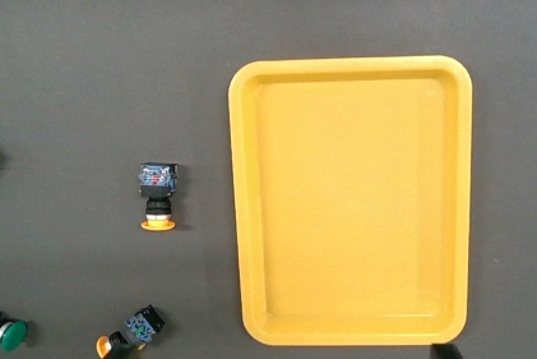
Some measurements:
How far from the camera would you say the yellow tray is? (Unit: inches) A rough figure will do. -> About 23 in from the camera.
Find the true width of the yellow tray. (Unit: inches) A rough figure will do. -> Just about 10 in.
